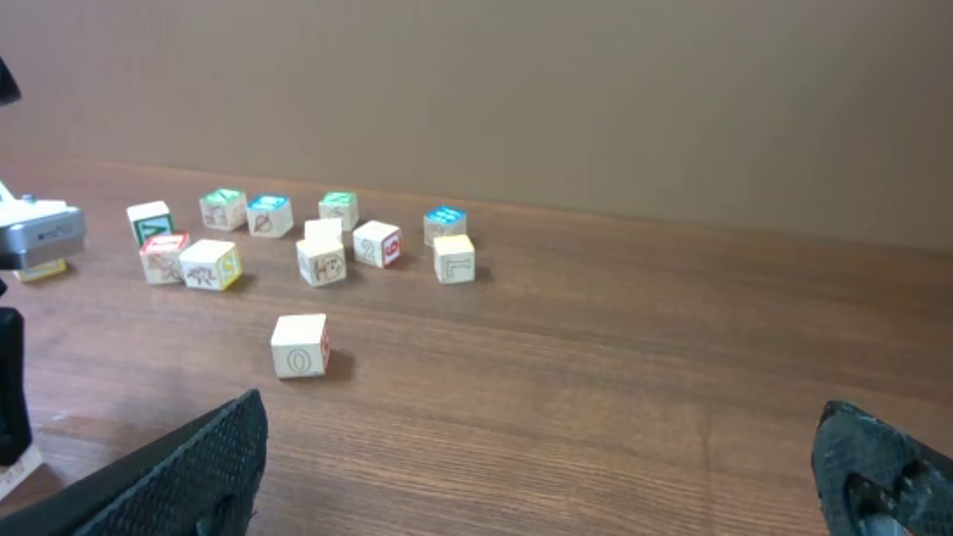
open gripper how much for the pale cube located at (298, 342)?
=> 3.4 centimeters
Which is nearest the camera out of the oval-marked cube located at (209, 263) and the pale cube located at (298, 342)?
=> the pale cube
